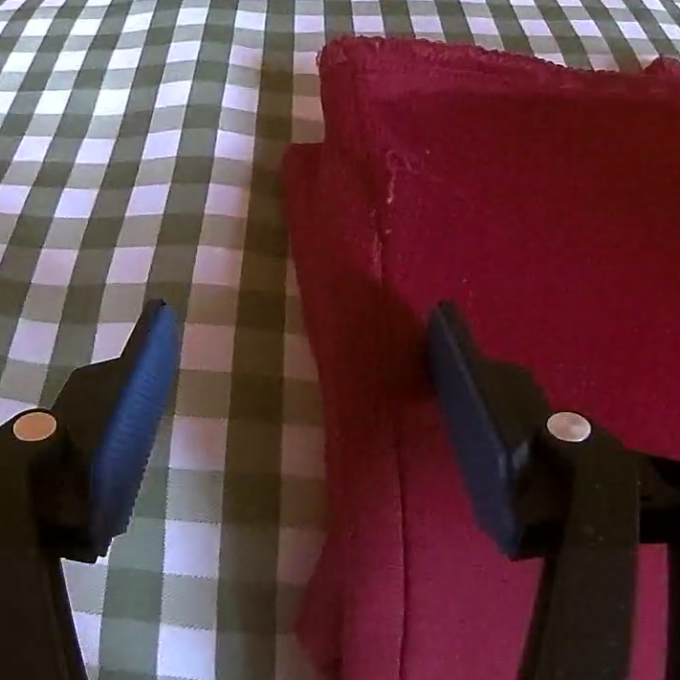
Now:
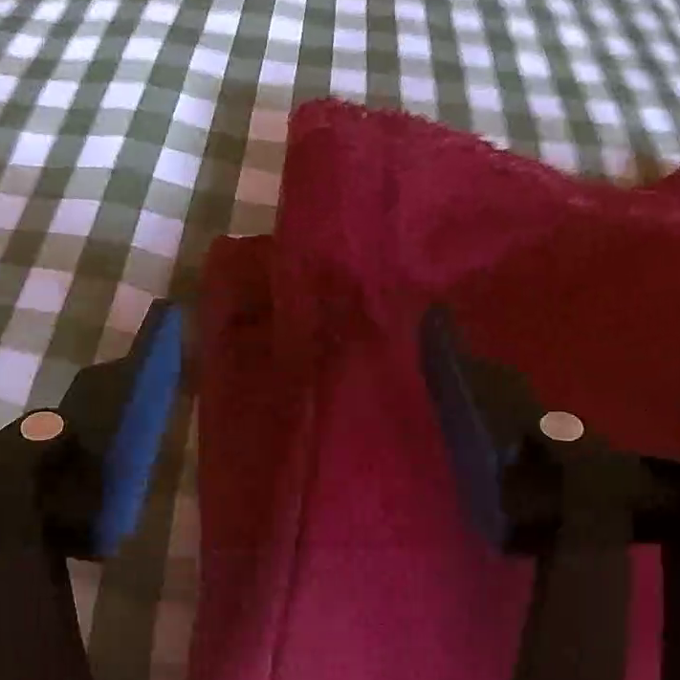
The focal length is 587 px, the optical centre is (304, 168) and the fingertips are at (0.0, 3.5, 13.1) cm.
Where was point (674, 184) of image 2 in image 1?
[651, 72]
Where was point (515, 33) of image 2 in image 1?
out of view
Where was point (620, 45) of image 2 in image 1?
out of view
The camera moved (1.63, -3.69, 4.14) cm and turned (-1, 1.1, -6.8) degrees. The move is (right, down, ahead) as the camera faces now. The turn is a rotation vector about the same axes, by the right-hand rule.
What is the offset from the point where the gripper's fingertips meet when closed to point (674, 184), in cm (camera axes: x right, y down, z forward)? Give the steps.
In image 1: (651, 72)
Lens distortion: too large to triangulate
Depth ≈ 20.4 cm
Right of the camera ≈ 15.0 cm
Down from the camera ≈ 0.6 cm
Offset = (right, down, depth) - fingertips = (15.0, 0.6, 20.4) - (0.0, 3.5, 13.1) = (15.0, -2.9, 7.3) cm
If I closed now, would that point be between the fingertips? no
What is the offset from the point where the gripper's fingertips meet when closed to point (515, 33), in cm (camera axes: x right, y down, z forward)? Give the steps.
In image 1: out of view, so can't triangulate
Depth ≈ 28.1 cm
Right of the camera ≈ 10.8 cm
Down from the camera ≈ -6.9 cm
Offset = (right, down, depth) - fingertips = (10.8, -6.9, 28.1) - (0.0, 3.5, 13.1) = (10.8, -10.4, 15.0) cm
If I closed now, would that point be between the fingertips? no
